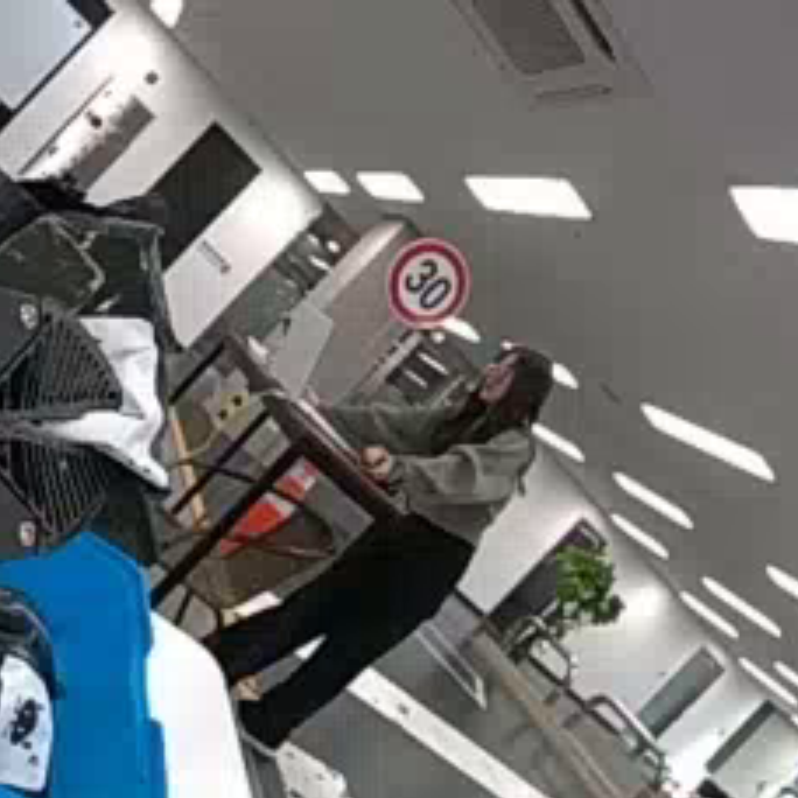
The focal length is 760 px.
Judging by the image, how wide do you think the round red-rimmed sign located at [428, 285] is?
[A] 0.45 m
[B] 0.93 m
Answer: [A]
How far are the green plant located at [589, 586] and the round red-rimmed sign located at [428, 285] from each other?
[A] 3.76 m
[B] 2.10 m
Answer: [A]
